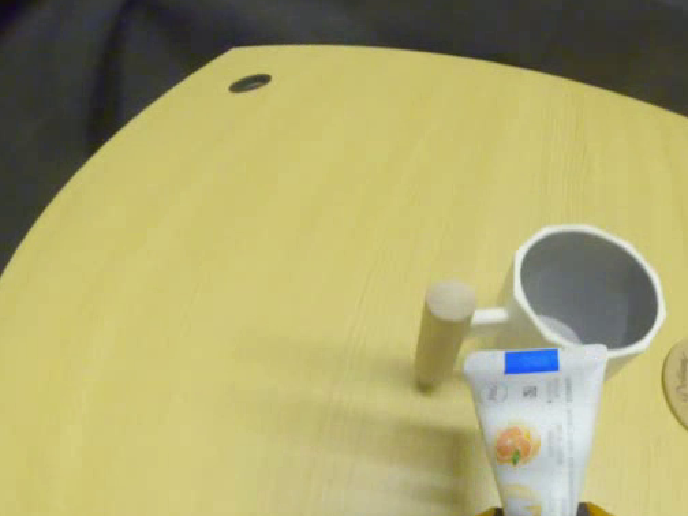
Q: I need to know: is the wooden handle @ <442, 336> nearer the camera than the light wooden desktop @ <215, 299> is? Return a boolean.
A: true
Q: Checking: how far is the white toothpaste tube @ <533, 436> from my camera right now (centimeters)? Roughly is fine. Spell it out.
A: ten centimetres
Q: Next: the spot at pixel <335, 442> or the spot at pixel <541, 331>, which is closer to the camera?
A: the spot at pixel <541, 331>
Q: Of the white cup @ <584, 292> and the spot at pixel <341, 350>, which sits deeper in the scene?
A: the spot at pixel <341, 350>
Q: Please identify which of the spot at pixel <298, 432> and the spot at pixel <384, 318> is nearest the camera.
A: the spot at pixel <298, 432>
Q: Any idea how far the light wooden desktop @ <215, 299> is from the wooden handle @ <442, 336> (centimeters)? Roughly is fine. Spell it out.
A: twenty centimetres
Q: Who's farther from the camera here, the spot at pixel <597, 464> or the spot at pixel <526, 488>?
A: the spot at pixel <597, 464>
